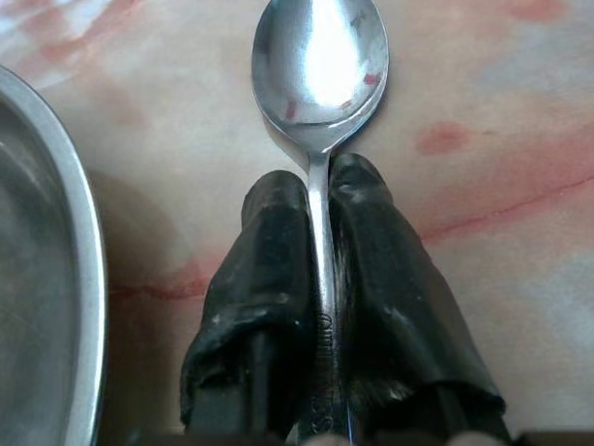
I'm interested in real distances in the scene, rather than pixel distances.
The spot at pixel (534,324) and the spot at pixel (195,205) sit about 8.6 cm from each other.
The camera sees the spot at pixel (171,34) at a depth of 14.1 cm.
The picture puts the spot at pixel (500,328) at a depth of 8.3 cm.
From where the picture was taken, the spot at pixel (191,269) is about 9.8 cm away.
A straight line from the spot at pixel (361,115) to the spot at pixel (171,34) would be 8.3 cm long.
From the lens, the spot at pixel (534,324) is about 8.2 cm away.
The picture puts the spot at pixel (195,205) at a depth of 10.8 cm.
